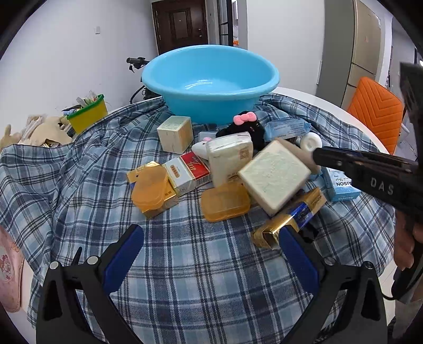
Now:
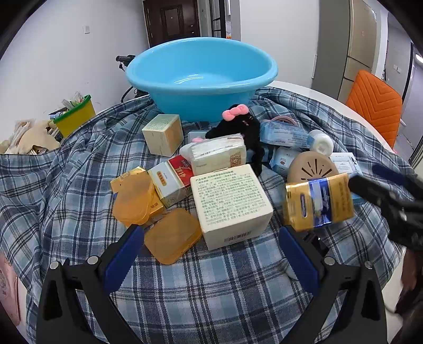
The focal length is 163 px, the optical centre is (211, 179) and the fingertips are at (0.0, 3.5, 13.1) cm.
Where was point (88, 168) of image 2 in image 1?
[104, 161]
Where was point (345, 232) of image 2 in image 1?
[339, 224]
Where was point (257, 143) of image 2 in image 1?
[262, 144]
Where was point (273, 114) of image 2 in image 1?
[275, 118]
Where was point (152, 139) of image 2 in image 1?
[166, 137]
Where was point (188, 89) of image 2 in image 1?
[198, 95]
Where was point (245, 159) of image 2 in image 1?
[252, 153]
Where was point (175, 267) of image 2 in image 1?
[185, 247]
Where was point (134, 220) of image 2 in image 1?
[150, 204]
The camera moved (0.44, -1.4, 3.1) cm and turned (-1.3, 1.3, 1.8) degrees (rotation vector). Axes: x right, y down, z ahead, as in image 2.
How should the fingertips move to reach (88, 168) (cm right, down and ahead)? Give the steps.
Match in image 1: (104, 161)
Lens distortion: too large to triangulate
Estimated depth ≈ 21.3 cm
Right of the camera ≈ -20.4 cm
Down from the camera ≈ -1.7 cm
From the fingertips = (right, down, depth) - fingertips = (-20.4, -1.7, 21.3) - (0.0, 3.5, 13.1) = (-20.4, -5.2, 8.2) cm
If I closed now, would that point be between the fingertips? no
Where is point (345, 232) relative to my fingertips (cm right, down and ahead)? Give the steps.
Match in image 1: (339, 224)
Lens distortion: too large to triangulate
Estimated depth ≈ 14.5 cm
Right of the camera ≈ 17.0 cm
Down from the camera ≈ 6.8 cm
From the fingertips = (right, down, depth) - fingertips = (17.0, 6.8, 14.5) - (0.0, 3.5, 13.1) = (17.0, 3.3, 1.4) cm
If I closed now, would that point be between the fingertips? no
